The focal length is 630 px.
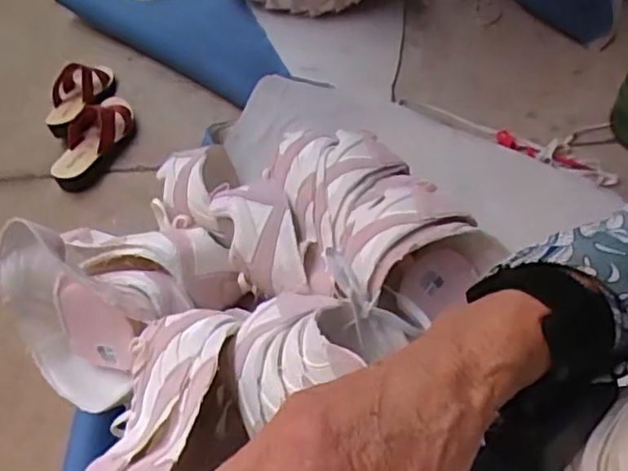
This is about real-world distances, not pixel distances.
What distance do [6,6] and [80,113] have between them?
0.72 meters

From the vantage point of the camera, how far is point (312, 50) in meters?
1.39

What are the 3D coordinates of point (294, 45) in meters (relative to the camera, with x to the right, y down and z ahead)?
(-0.044, -0.435, 1.435)

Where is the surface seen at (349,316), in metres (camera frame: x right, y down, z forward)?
(0.030, 0.068, 0.523)

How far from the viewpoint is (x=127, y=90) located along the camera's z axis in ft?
4.35

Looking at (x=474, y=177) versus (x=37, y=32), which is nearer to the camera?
(x=474, y=177)

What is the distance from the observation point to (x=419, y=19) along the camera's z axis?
1.52m

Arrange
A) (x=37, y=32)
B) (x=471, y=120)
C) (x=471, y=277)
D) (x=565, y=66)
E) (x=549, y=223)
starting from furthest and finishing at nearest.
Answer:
(x=37, y=32) → (x=565, y=66) → (x=471, y=120) → (x=549, y=223) → (x=471, y=277)

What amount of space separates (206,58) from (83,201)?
1.863 feet

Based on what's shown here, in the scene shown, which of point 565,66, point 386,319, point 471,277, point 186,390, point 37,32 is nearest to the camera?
point 186,390

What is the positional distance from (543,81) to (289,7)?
636 mm

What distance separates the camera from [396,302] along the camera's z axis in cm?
59.5

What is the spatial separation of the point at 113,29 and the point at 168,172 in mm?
1002

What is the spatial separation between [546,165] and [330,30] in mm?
621

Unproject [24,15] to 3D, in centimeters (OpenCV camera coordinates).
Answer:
(-76.9, -58.3, 166.5)

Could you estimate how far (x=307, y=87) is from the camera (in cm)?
130.1

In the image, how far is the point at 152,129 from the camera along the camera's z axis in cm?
123.3

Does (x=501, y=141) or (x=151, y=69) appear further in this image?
(x=151, y=69)

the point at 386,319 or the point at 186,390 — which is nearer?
the point at 186,390

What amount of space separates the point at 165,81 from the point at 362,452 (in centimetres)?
121.3

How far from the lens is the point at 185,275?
2.173ft

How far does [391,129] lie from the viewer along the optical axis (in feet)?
3.71

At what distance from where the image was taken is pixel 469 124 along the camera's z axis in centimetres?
118.9
